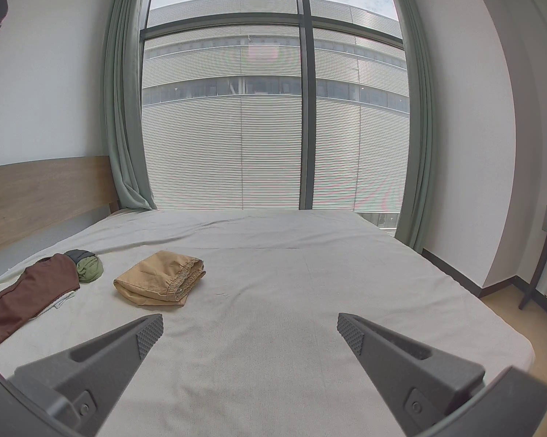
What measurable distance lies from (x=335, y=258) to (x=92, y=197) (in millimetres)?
1600

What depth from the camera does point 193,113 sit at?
1300 mm

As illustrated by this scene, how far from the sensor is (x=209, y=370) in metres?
0.282

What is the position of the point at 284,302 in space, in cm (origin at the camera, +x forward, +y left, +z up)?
(48.9, -3.3, -22.6)

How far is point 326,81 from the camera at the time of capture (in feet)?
4.250

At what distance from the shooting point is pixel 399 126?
140.3 cm

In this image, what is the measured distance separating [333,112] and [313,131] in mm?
257

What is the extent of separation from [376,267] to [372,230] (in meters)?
0.468

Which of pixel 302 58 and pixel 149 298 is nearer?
pixel 149 298

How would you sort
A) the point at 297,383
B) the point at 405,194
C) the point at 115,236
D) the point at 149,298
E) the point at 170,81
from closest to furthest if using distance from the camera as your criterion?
the point at 297,383, the point at 149,298, the point at 115,236, the point at 170,81, the point at 405,194

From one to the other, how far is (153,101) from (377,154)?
1907mm

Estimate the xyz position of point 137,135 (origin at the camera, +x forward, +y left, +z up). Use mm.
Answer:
(1152, 1017, 644)

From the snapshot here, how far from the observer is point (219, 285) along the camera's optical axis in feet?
1.772

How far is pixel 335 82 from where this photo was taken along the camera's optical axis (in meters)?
1.302

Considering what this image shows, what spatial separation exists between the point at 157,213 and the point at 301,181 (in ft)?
3.784

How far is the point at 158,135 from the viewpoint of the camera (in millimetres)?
1287

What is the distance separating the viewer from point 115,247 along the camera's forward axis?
0.672 m

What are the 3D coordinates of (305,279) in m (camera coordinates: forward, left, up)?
(0.597, -0.104, -0.196)

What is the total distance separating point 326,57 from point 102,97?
1843 mm

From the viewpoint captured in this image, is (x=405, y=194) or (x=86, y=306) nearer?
(x=86, y=306)

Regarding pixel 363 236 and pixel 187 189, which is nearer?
pixel 363 236

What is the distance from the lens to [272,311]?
0.450 m

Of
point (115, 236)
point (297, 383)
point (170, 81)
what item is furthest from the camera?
point (170, 81)
